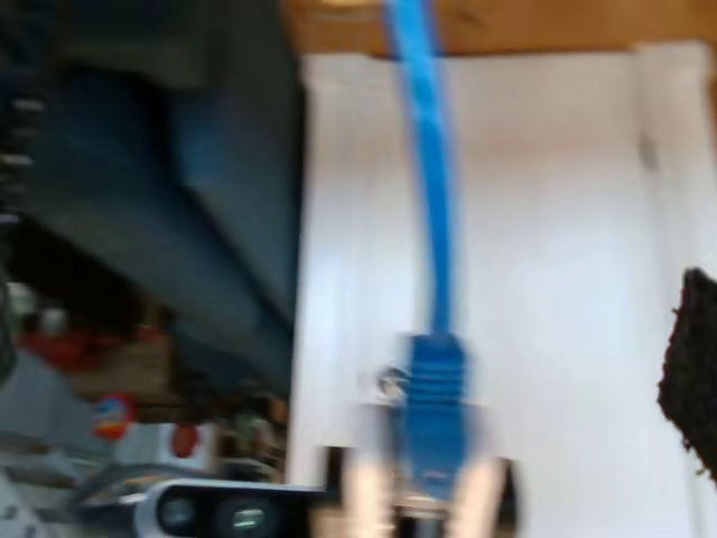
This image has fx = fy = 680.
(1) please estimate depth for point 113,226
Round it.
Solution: 102cm
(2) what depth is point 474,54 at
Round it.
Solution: 189cm
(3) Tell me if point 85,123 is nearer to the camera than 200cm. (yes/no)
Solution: Yes
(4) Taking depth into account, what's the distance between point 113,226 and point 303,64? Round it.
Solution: 103cm
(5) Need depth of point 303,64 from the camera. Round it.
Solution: 190cm
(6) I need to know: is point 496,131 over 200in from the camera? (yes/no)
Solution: No
